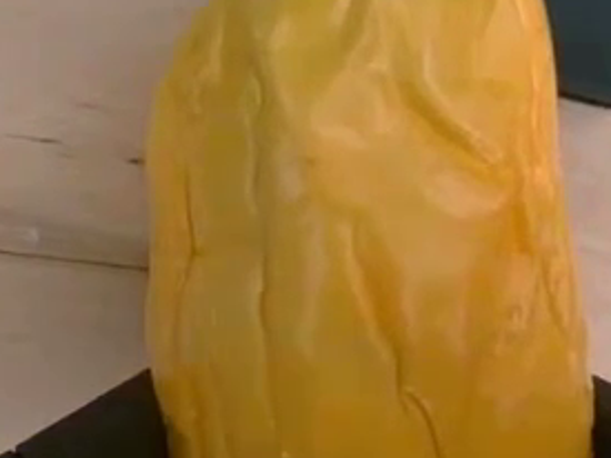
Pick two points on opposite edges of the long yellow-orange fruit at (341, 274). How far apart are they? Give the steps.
True size ≈ 4.9 cm
Edges: (151, 277), (571, 272)
Size in the image = √((571 - 151)² + (277 - 272)²) = 420 px
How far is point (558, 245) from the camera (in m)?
0.08
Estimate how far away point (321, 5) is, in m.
0.08
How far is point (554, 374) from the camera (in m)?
0.08
